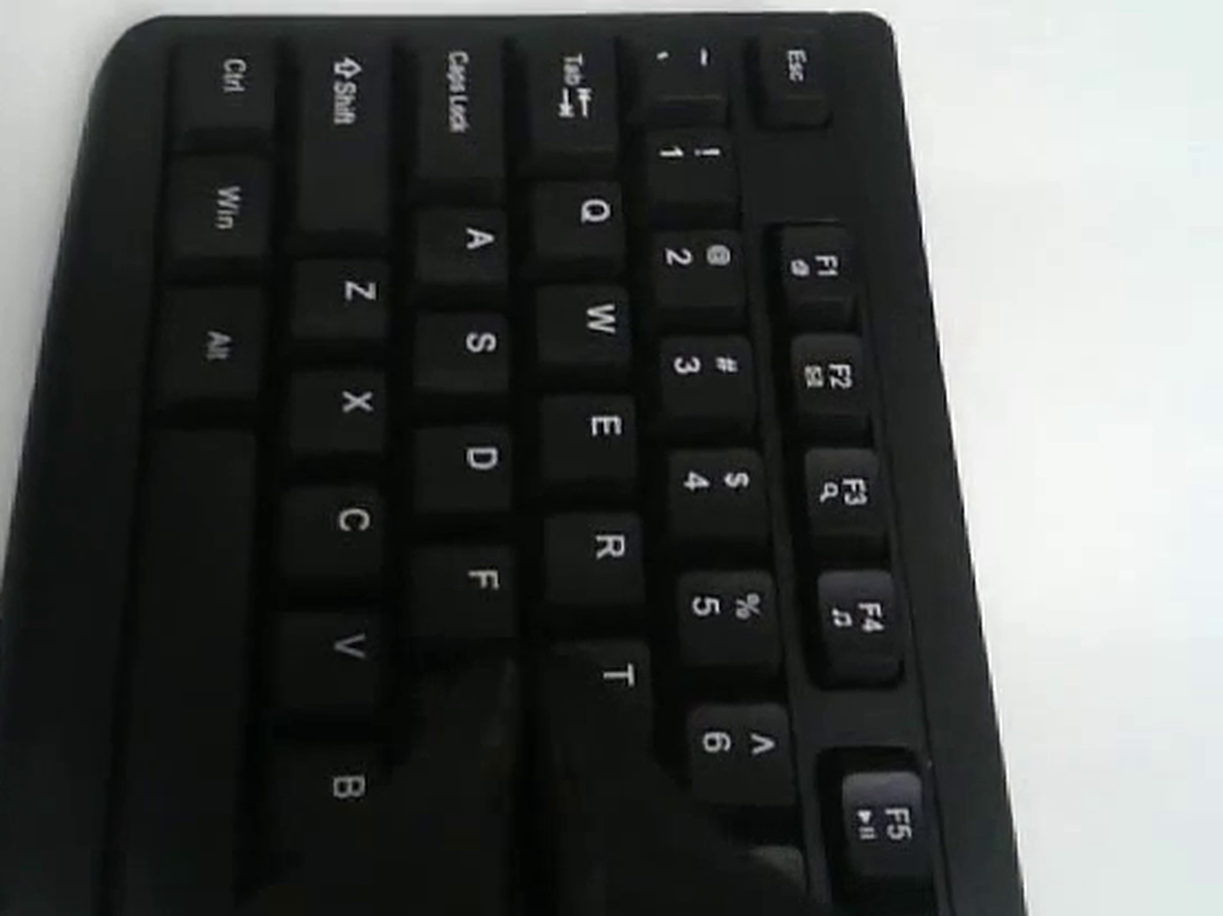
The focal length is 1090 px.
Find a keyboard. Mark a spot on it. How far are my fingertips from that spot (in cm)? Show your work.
Where the fingertips would meet: at (528, 792), depth ~ 12.0 cm
Keyboard: at (467, 337), depth ~ 17.1 cm
Ahead = object depth - fingertip depth = 17.1 - 12.0 = 5.1 cm
Right of the fingertips ~ -0.9 cm
Down from the fingertips ~ -5.7 cm
Distance = sqrt(ahead**2 + right**2 + down**2) = sqrt(5.1**2 + (-0.9)**2 + (-5.7)**2) = 7.7 cm
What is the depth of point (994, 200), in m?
0.20
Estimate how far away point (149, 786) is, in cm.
15.1
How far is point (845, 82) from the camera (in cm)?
19.0
